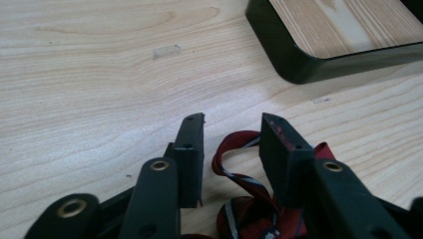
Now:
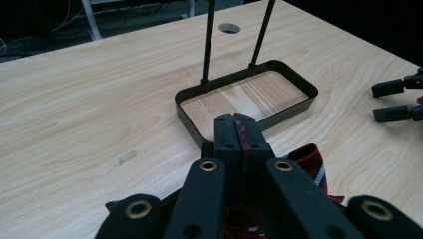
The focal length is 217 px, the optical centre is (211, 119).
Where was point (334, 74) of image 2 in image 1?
out of view
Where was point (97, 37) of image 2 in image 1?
out of view
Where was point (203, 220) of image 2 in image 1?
on the gripper
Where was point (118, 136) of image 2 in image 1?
[155, 19]
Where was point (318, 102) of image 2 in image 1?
out of view
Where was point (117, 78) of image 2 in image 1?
out of view
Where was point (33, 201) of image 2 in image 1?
[10, 76]
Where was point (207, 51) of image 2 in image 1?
out of view
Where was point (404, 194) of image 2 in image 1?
out of view
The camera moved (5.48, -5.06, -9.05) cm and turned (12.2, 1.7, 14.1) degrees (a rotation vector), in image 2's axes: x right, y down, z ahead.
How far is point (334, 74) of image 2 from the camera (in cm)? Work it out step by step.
Same point in image 1: out of view, so can't triangulate
Depth by eye: about 40.4 cm
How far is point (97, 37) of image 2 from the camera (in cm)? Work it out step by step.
Same point in image 1: out of view, so can't triangulate
Depth by eye: about 146.3 cm
